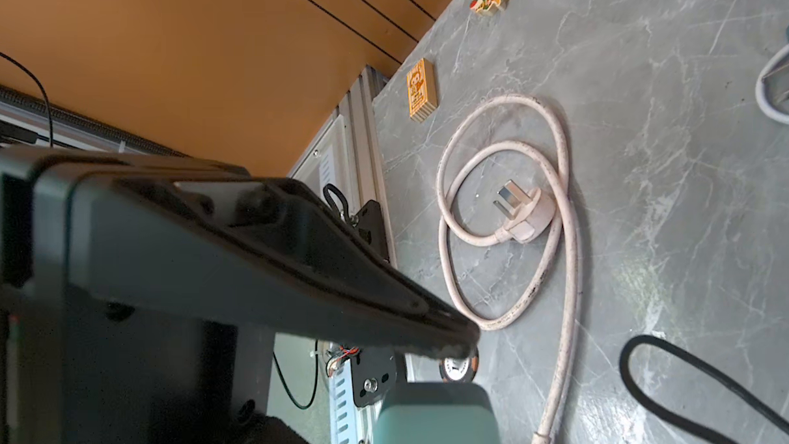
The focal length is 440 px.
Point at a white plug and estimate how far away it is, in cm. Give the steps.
Location: (528, 208)
Edge pixels: (493, 202), (550, 222)
Size in the image = sqrt((550 - 493)^2 + (222 - 202)^2) = 60 px
Physical size: about 4.0 cm
Depth = focal length * physical size / size in the image = 440 * 4.0 / 60 = 29.3 cm
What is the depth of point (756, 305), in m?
0.210
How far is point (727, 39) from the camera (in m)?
0.250
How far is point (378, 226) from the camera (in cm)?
46.6
